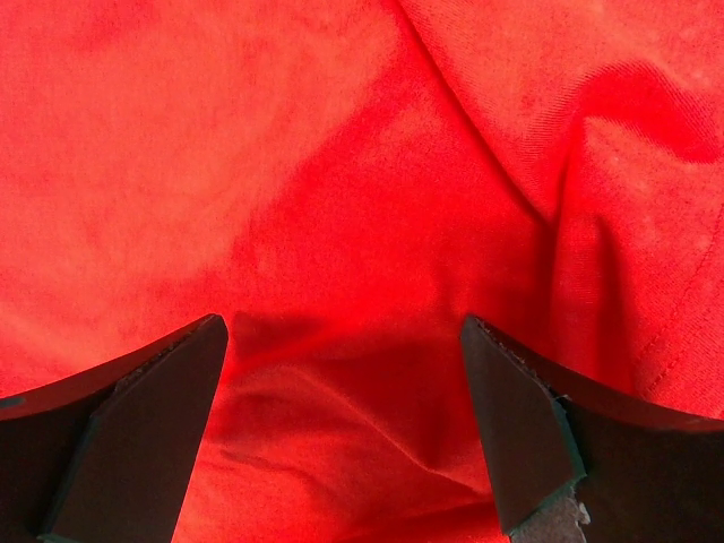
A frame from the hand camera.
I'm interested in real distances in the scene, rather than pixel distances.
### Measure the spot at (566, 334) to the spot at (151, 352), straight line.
11.8 centimeters.

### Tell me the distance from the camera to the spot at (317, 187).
14.4 centimeters.

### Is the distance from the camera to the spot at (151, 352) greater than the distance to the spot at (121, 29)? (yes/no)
No.

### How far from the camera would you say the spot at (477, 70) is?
12.6 centimeters.

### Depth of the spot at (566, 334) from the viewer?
13.6 centimeters.

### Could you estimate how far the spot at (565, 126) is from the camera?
12.4 centimeters.

